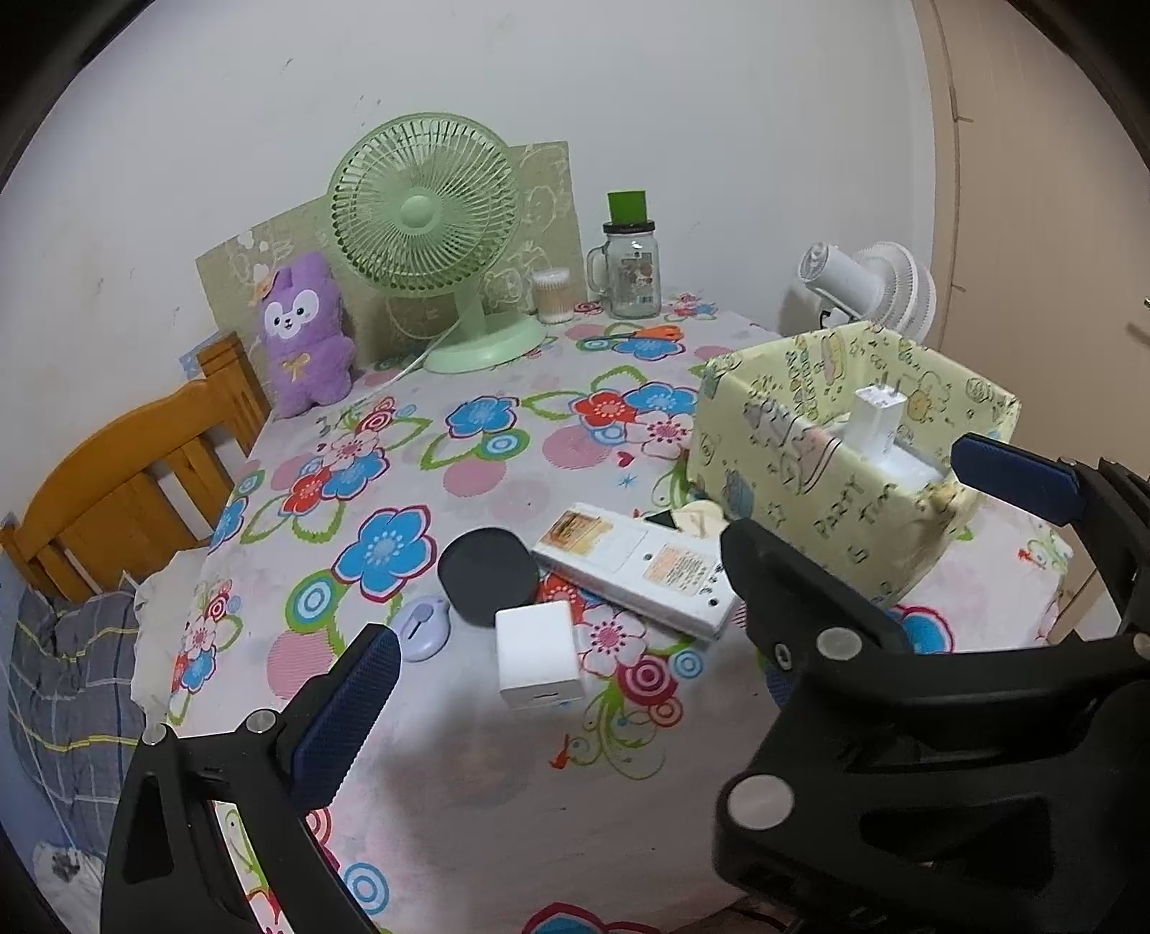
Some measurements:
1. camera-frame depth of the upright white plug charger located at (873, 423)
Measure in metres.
0.257
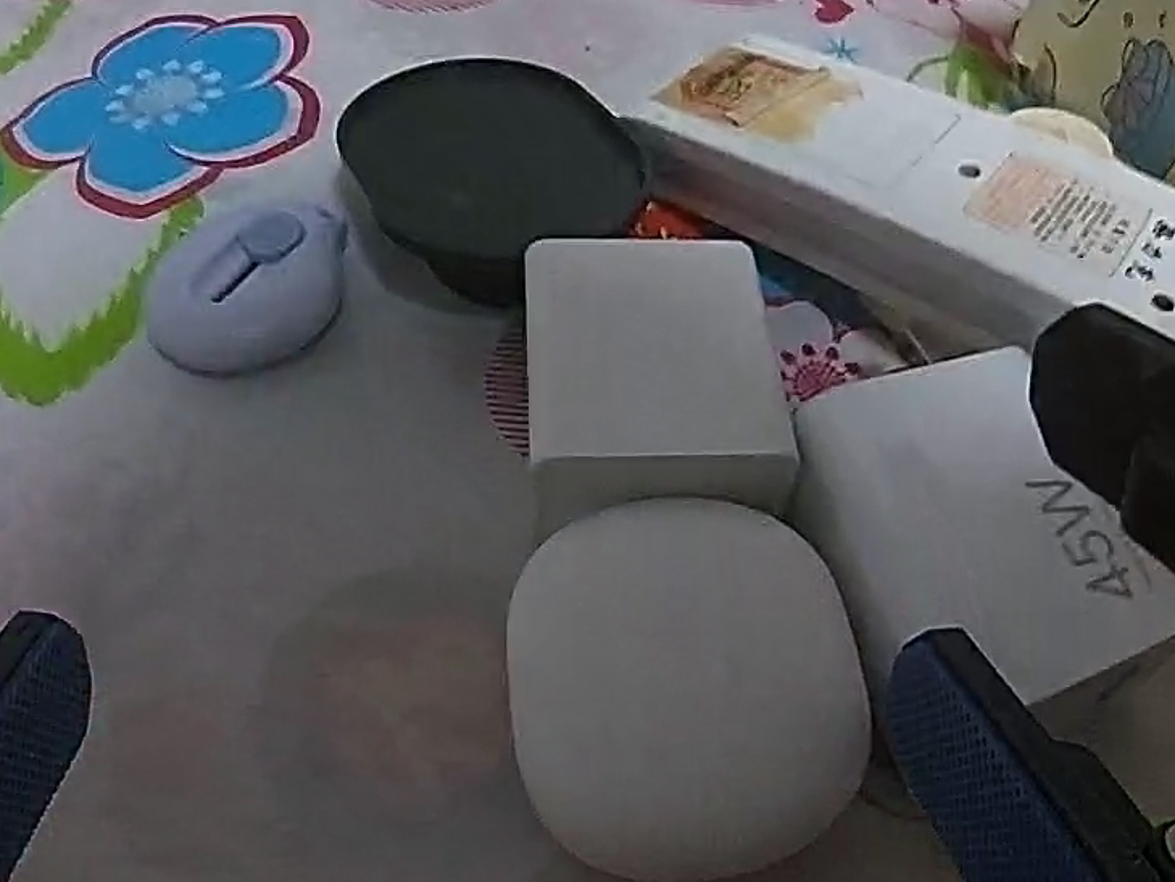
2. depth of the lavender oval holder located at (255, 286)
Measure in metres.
0.180
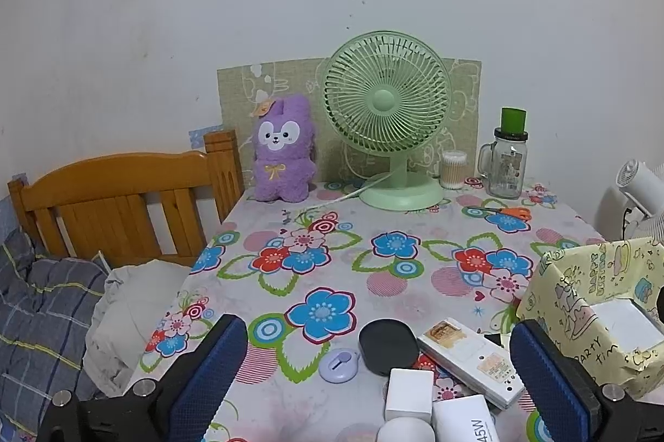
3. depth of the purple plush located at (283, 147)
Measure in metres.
0.635
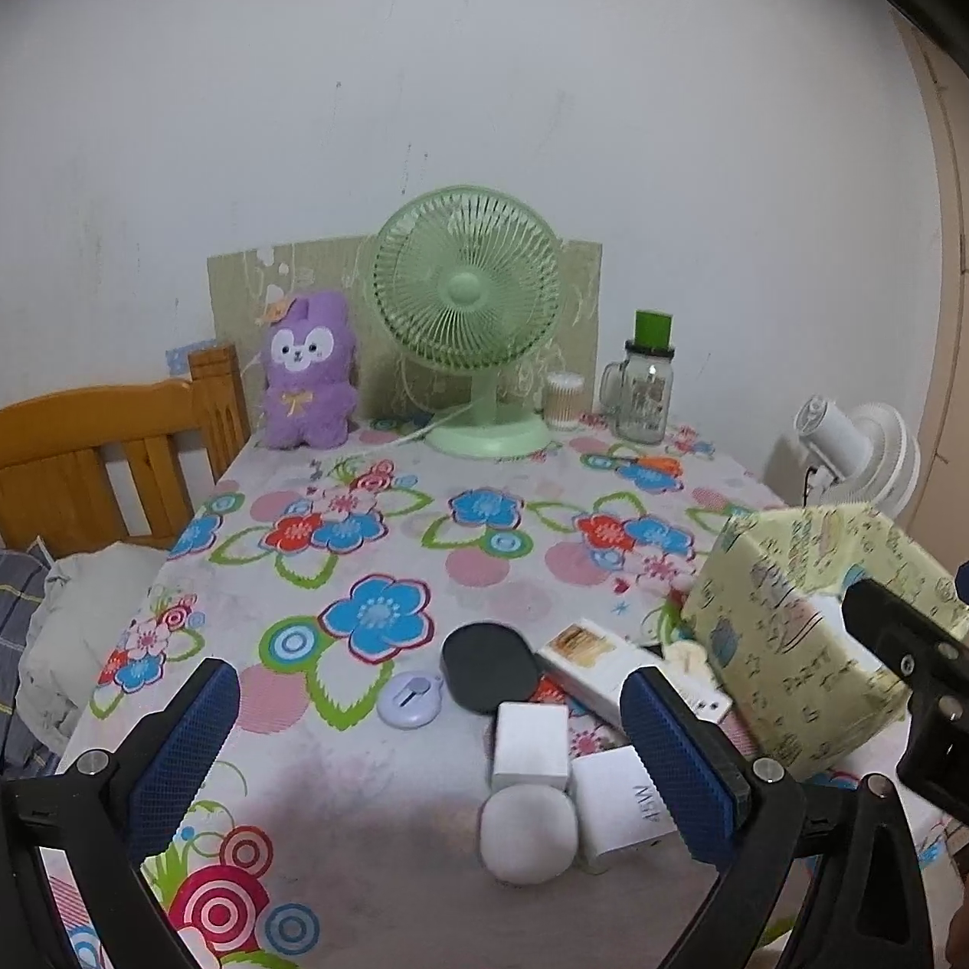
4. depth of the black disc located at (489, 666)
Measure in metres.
0.277
